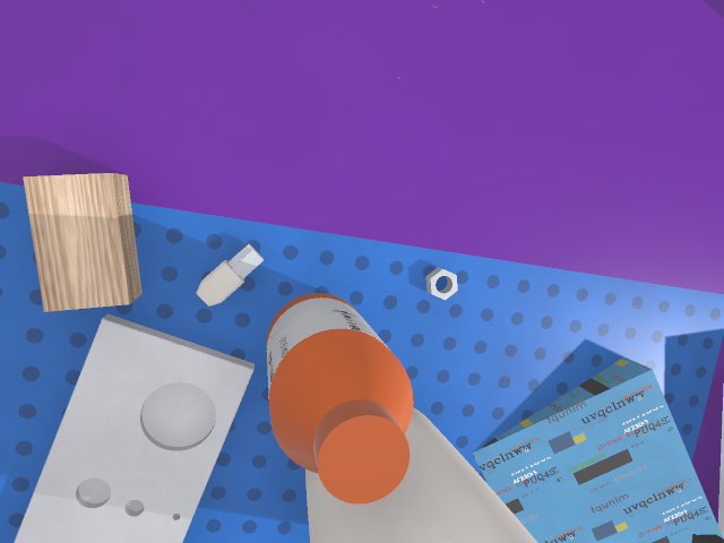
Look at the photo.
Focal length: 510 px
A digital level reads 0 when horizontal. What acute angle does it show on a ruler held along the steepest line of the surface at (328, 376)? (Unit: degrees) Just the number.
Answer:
60
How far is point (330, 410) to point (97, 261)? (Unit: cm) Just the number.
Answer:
14.2
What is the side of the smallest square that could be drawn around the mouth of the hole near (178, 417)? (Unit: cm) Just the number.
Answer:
3.9
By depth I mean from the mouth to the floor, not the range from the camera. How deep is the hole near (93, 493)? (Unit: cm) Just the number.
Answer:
0.4
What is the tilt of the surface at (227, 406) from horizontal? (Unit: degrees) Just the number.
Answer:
0
